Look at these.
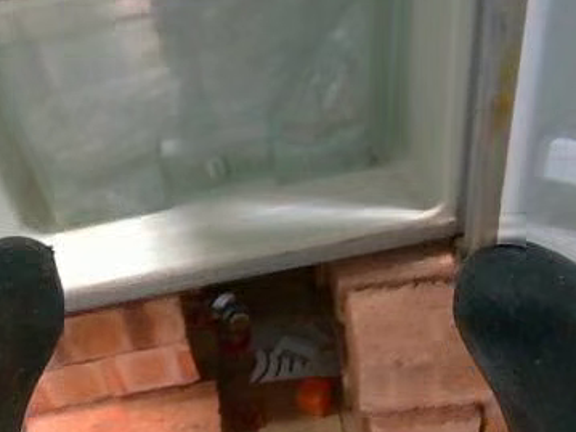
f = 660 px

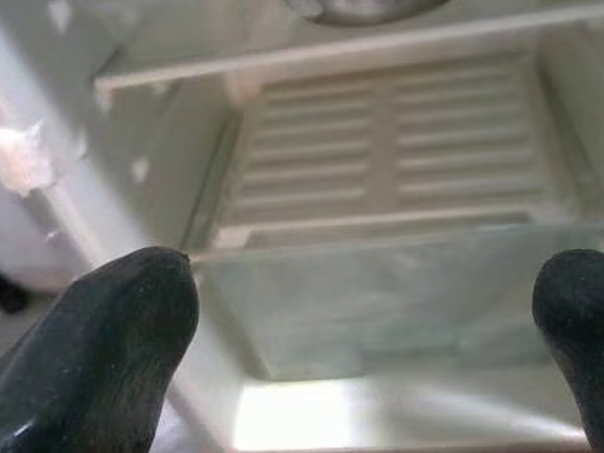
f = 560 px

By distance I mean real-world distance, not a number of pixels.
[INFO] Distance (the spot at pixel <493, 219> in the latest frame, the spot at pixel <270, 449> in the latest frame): 36 cm
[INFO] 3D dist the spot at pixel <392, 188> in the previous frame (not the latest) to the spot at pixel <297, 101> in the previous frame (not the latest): 12 cm
